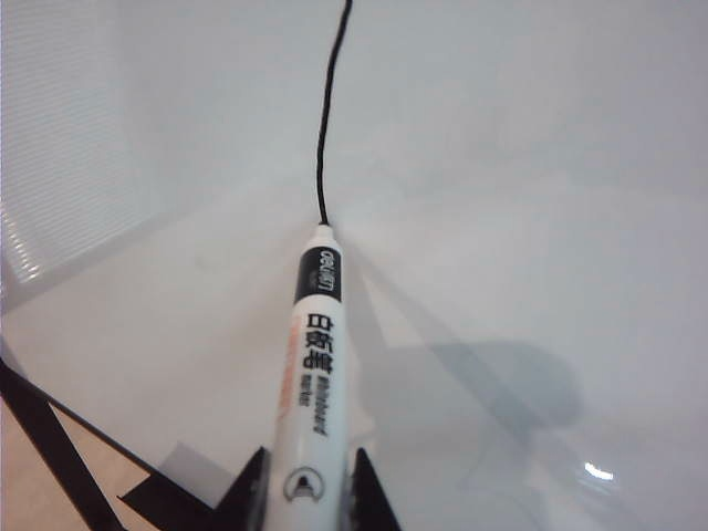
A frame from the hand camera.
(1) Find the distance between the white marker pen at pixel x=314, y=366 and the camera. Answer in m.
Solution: 0.115
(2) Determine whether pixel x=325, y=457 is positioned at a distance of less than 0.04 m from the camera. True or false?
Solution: False.
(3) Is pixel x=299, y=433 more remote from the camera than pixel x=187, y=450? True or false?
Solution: False.
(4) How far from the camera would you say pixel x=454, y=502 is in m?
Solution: 0.233
